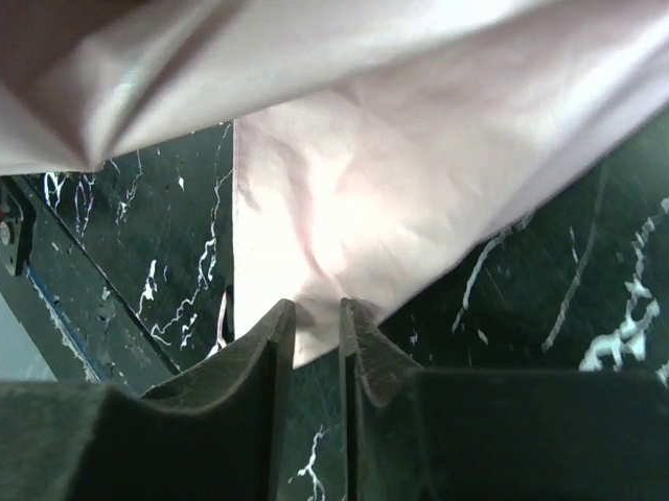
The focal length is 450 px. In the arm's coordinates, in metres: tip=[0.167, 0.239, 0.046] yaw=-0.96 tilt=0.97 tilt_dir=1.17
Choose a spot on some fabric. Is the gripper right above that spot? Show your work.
Fabric: at (453, 101)
Going straight down, the gripper lands at: (369, 293)
Error right in the image ≈ 0.037 m
Error up in the image ≈ 0.065 m
Image right, in the arm's axes = (cos(yaw), sin(yaw)) = (cos(-0.96), sin(-0.96)) = (0.574, -0.819)
Image up, in the arm's axes = (-sin(yaw), cos(yaw)) = (0.819, 0.574)
Move = error right * image right + error up * image up = 0.037 * (0.574, -0.819) + 0.065 * (0.819, 0.574) = (0.074, 0.007) m
New position = tip + move = (0.167, 0.239) + (0.074, 0.007) = (0.241, 0.246) m
Length of the move = sqrt(0.074^2 + 0.007^2) = 0.074 m
Lined up (within 0.02 m)? 0.074 >= 0.02, so no
